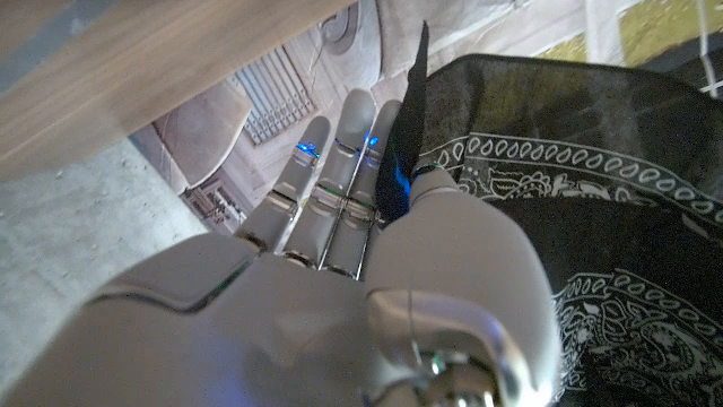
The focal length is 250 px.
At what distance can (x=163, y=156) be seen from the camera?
45.0 cm

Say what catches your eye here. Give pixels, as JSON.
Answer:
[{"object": "bandana", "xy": [565, 204]}]

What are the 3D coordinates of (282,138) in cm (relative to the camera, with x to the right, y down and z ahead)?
(-14.8, -12.1, 44.7)

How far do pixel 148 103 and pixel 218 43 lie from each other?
0.500 feet

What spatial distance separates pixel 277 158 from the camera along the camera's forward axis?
1.524ft

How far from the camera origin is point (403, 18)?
1.155ft

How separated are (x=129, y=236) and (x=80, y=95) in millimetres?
347

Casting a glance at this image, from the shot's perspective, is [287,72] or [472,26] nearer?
[472,26]

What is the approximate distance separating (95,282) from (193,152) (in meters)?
0.247

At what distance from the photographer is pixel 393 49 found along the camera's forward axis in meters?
0.371

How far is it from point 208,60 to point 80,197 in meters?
0.361

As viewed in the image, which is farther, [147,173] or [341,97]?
[147,173]

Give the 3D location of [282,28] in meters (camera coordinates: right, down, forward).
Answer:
(-0.099, -0.202, 0.300)

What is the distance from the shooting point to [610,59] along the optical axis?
13.42 inches

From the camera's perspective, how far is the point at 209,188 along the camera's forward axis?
1.560 feet

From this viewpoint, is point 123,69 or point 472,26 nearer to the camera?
point 123,69

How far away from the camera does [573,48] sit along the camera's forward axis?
342mm

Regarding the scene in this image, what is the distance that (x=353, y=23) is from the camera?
36.1 cm
